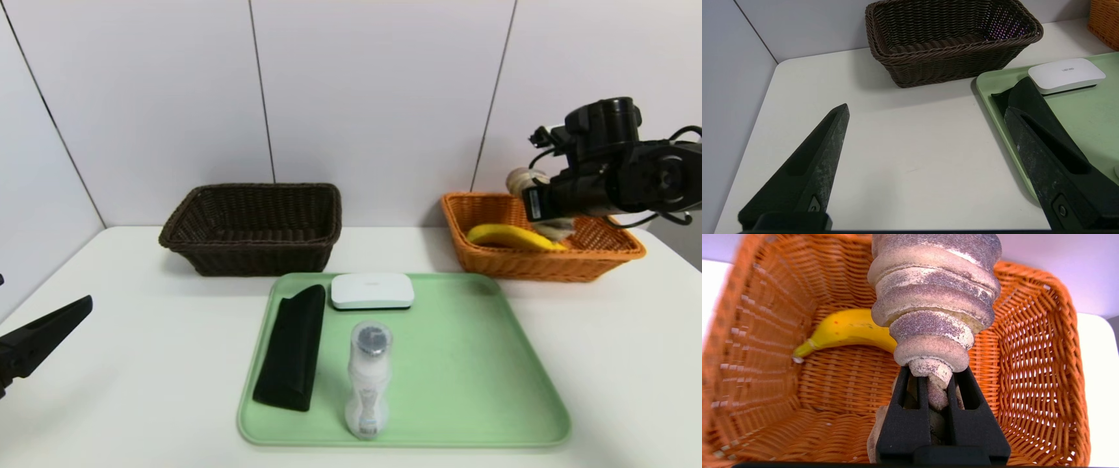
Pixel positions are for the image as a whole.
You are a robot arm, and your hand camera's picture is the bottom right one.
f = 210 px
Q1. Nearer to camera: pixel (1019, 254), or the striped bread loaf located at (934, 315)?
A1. The striped bread loaf located at (934, 315).

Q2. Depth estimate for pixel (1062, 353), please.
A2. ~7.8 inches.

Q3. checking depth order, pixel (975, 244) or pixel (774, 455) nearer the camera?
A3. Pixel (975, 244).

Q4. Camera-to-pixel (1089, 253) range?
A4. ~8.1 inches.

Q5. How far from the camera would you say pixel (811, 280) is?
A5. ~8.1 inches.

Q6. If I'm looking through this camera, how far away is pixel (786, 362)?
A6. ~7.8 inches.

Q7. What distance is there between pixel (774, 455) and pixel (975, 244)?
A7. ~7.0 inches.

